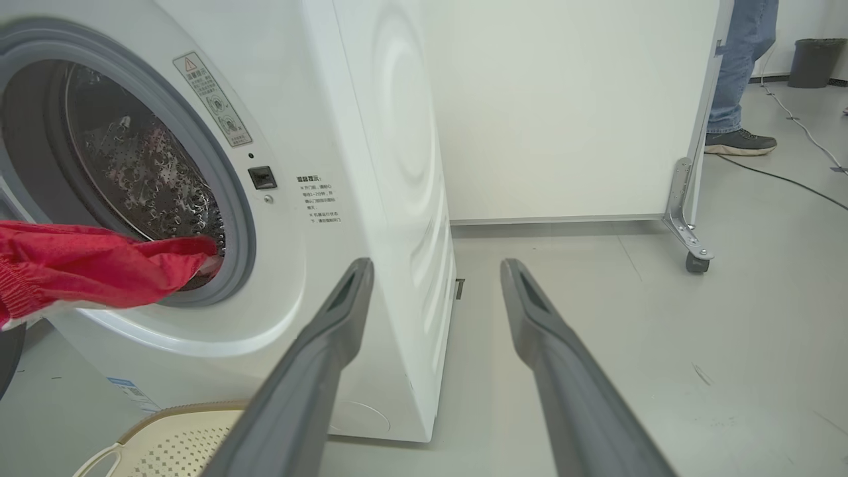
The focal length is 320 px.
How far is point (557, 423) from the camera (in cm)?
6.5
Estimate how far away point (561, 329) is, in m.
0.081
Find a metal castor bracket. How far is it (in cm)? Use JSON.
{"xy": [699, 257], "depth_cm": 72.4}
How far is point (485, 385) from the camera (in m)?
0.608
